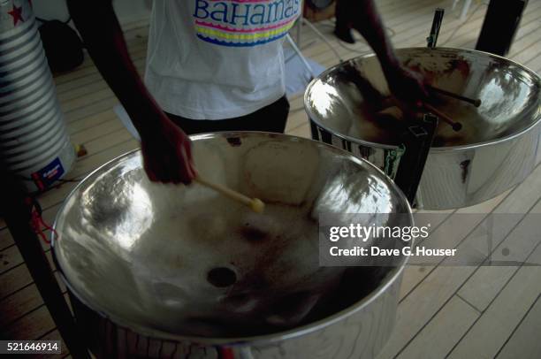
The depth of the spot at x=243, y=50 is 1.35 m.
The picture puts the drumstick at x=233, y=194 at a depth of 1.13 m.
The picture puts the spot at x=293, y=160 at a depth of 1.28 m.
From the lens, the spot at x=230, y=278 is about 1.18 m away.
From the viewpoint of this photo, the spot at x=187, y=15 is 1.30 m away.
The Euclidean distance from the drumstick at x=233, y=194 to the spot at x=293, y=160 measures 0.19 m.
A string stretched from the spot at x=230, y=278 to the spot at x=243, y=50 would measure 0.45 m.
